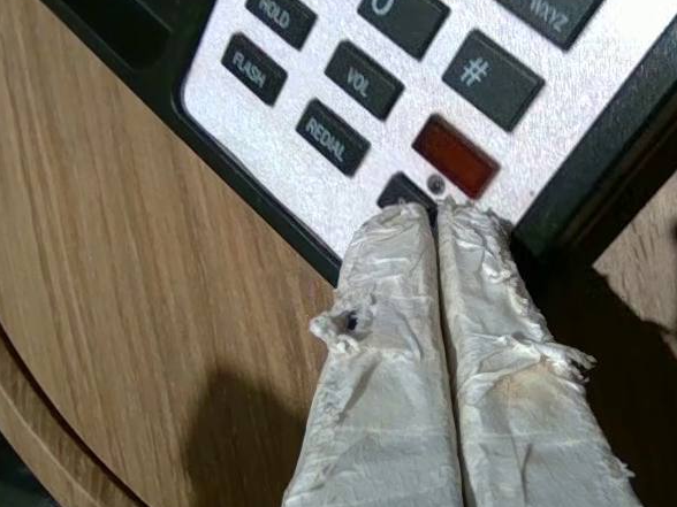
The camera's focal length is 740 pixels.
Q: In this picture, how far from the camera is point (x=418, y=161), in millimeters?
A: 133
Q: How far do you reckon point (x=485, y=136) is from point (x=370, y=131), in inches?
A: 0.9
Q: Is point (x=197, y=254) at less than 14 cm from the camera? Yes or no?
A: No.
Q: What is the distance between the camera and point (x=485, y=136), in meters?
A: 0.124
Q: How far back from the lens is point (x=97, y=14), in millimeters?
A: 177
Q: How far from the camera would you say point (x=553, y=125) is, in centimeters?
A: 11.7
